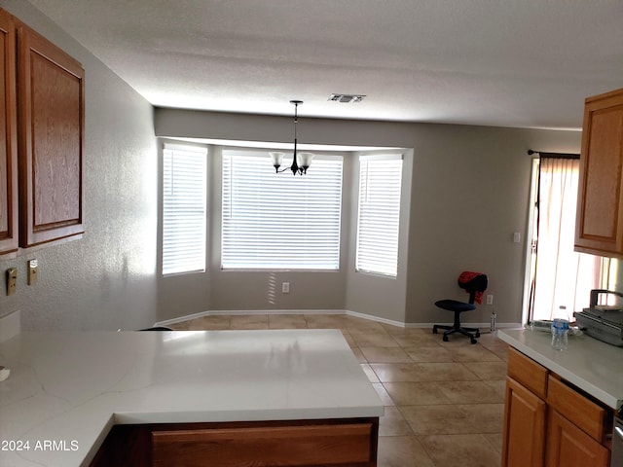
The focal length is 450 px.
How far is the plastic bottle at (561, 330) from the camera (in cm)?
234.4
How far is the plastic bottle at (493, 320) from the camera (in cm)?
556.6
